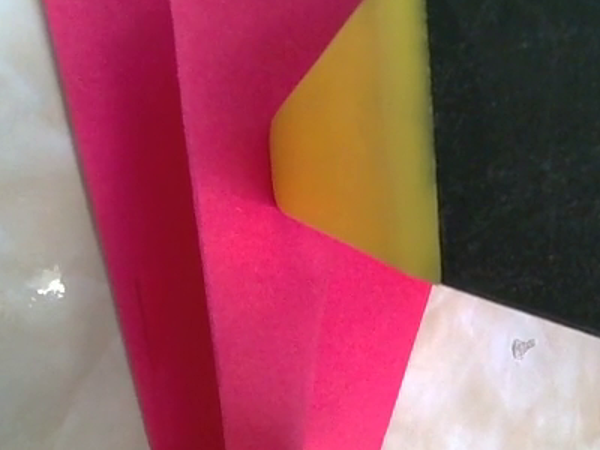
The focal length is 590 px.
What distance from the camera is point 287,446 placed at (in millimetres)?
112

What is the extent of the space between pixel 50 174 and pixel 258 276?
40mm

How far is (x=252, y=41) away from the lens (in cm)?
12.3

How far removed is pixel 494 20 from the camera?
0.052 meters

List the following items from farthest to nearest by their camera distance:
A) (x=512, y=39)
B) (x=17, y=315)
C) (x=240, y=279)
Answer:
(x=240, y=279) > (x=17, y=315) > (x=512, y=39)

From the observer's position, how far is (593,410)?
0.657ft

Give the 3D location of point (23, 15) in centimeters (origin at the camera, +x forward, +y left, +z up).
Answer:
(9.8, 4.2, 3.2)

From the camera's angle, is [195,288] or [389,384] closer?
[195,288]

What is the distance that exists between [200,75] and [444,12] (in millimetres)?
67

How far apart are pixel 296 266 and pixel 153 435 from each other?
0.043 metres

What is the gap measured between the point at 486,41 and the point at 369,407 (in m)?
0.095

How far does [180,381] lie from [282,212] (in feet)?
0.128

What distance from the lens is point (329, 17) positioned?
138 millimetres

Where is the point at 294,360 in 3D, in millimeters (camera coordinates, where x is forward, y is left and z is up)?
(117, 1, -27)

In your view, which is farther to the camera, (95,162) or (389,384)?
(389,384)

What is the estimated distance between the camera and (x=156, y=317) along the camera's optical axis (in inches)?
4.00

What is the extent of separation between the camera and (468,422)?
153 mm

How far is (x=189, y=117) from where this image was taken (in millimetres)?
111

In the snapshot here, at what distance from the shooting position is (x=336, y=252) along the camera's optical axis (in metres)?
0.130

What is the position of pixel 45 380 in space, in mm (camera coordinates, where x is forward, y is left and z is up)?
(90, 38, -23)

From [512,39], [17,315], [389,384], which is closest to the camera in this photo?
[512,39]

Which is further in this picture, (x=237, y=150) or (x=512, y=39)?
(x=237, y=150)
